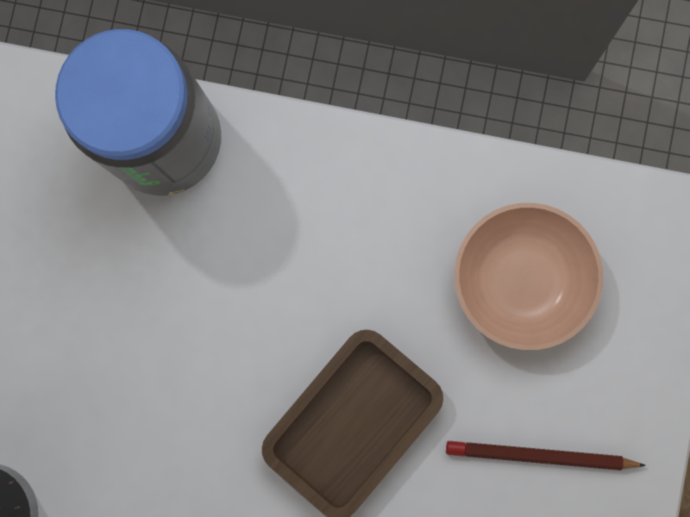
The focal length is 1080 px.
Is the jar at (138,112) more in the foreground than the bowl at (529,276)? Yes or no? Yes
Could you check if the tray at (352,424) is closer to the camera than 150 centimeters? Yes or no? Yes
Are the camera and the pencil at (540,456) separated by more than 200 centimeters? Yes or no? No
